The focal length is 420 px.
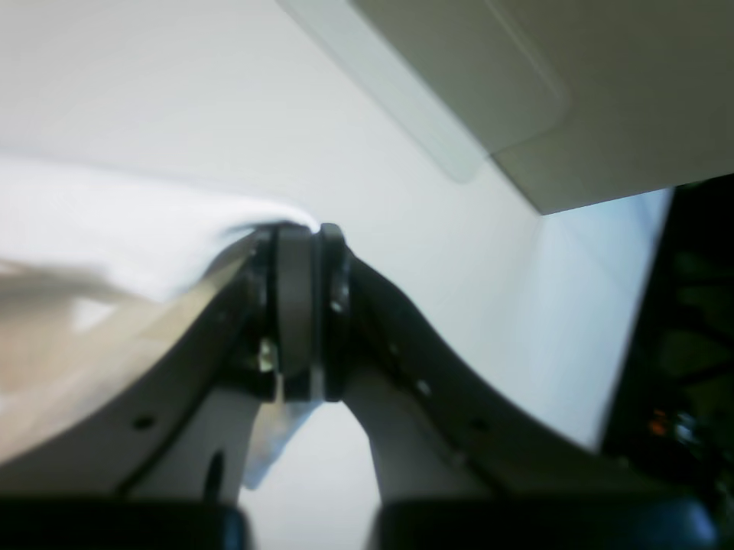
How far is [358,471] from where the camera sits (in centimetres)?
33.6

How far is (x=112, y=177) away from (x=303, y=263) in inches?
9.33

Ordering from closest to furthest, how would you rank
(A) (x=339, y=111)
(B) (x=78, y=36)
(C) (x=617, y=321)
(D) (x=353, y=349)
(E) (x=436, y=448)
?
(E) (x=436, y=448) → (D) (x=353, y=349) → (B) (x=78, y=36) → (A) (x=339, y=111) → (C) (x=617, y=321)

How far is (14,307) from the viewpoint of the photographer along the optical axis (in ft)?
0.757

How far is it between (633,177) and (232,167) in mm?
336

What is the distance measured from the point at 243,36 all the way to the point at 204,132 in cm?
8.9

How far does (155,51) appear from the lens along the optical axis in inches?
11.29

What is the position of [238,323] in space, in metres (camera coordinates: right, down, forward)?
(-0.025, 0.010, 0.081)

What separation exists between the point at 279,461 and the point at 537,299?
311mm

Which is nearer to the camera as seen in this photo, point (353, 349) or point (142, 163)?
point (353, 349)

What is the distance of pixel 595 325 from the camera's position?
0.508 metres

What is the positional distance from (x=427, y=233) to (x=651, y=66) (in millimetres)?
197

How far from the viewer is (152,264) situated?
0.272 meters

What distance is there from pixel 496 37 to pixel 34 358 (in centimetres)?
38.8

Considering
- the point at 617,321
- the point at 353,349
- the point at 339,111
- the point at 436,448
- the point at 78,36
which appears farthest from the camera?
the point at 617,321

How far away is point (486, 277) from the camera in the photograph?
1.397ft

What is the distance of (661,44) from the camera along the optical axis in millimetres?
283

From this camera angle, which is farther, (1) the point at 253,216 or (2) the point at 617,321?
(2) the point at 617,321

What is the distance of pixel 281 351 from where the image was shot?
9.6 centimetres

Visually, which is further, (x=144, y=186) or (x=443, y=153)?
(x=443, y=153)

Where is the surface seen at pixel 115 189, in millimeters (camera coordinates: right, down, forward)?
(-167, -57, 266)

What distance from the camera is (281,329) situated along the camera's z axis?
95 mm

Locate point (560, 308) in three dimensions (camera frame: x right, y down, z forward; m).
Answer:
(0.211, 0.037, 0.478)
